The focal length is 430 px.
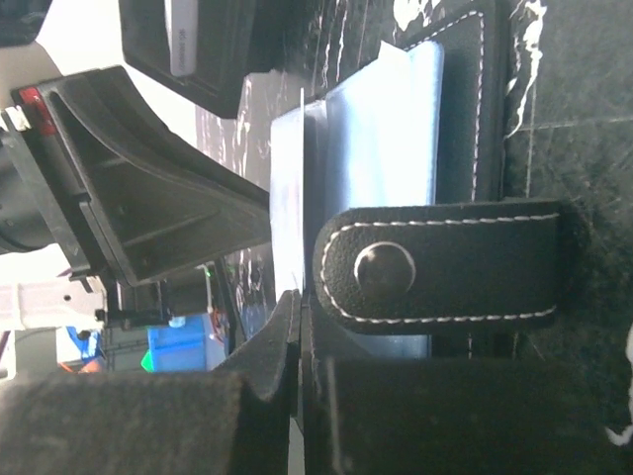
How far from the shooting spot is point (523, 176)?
0.085 metres

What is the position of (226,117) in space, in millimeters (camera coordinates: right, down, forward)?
(-48, -64, 228)

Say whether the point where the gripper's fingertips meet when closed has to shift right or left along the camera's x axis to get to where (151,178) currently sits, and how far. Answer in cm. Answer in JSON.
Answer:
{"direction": "left", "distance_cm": 7.3}

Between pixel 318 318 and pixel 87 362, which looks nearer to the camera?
pixel 318 318

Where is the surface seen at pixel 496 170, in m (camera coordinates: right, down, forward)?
(0.037, -0.014, 0.089)

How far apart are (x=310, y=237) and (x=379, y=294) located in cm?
6.5

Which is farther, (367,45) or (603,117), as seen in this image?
(367,45)

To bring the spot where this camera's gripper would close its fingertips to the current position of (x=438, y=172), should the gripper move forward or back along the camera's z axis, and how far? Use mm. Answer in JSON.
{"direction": "back", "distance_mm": 48}

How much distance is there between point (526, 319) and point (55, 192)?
7.68 inches

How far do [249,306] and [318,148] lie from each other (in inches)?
10.40

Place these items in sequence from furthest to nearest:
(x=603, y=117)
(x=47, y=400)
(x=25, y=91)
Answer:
(x=25, y=91) > (x=603, y=117) > (x=47, y=400)

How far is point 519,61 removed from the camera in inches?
3.29

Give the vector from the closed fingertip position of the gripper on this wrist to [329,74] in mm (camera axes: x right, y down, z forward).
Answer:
(10, -84, 20)

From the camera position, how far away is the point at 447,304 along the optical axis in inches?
2.98

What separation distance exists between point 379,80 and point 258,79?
0.588 feet

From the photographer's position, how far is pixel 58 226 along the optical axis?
7.66 inches

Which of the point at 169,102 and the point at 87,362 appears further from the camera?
the point at 87,362

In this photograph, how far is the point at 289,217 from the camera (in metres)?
0.146

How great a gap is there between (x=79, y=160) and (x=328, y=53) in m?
0.117

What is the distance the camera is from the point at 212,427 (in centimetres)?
3.1

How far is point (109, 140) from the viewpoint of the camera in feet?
0.601

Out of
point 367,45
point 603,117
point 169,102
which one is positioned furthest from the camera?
point 169,102

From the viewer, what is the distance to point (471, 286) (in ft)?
0.248

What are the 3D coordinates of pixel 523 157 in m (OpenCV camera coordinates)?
(0.041, -0.016, 0.085)

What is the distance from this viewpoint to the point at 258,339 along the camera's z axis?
0.312 ft

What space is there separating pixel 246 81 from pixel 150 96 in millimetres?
470

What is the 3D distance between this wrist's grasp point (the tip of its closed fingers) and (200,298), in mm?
435
